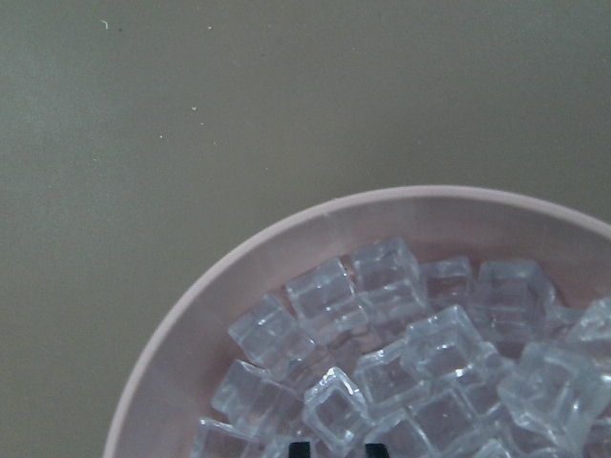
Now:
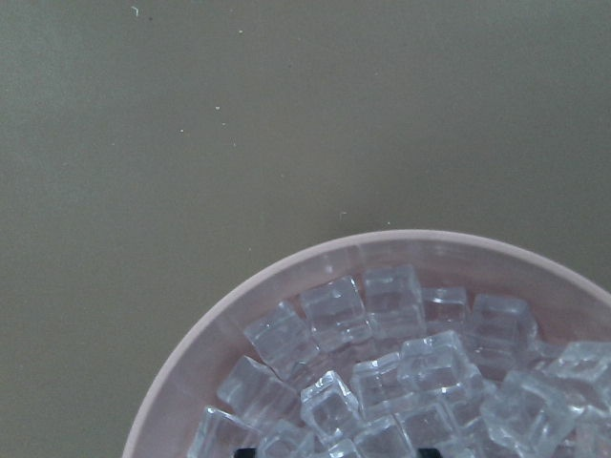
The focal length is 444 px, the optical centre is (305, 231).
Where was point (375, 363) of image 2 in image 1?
[381, 353]
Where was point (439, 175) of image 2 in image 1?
[433, 145]
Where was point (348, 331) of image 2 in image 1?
[344, 319]
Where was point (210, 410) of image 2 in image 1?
[203, 422]
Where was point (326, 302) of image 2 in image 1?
[316, 291]
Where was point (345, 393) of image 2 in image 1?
[351, 390]
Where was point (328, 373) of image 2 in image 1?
[331, 370]
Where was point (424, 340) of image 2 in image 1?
[429, 320]
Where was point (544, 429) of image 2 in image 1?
[574, 406]
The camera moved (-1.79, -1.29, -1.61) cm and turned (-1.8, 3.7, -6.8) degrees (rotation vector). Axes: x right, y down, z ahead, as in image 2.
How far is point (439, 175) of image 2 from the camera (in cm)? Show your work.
In image 1: (433, 145)
Lens distortion: small
Corrected for the turn = (433, 145) rotated by (1.8, -3.7, 6.8) degrees = (413, 146)
Shift in y = 146 - 175 = -29 px
Pixels from centre = 146 - 231 = -85 px
Depth = (focal length * move down - pixels from centre * move ahead) / shift = (444 * (-1.29) - (-85) * (-1.61)) / (-29) = (-572.76 - 136.85) / (-29) = -709.61 / (-29) = 24.5 cm
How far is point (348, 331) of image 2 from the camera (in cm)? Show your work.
In image 1: (344, 319)
Lens distortion: small
Corrected for the turn = (344, 319) rotated by (1.8, -3.7, 6.8) degrees = (305, 307)
Shift in x = 305 - 348 = -43 px
Pixels from centre = 305 - 305 = 0 px
Depth = (focal length * move right - pixels from centre * move ahead) / shift = (444 * (-1.79) - 0 * (-1.61)) / (-43) = (-794.76 - 0) / (-43) = -794.76 / (-43) = 18.5 cm
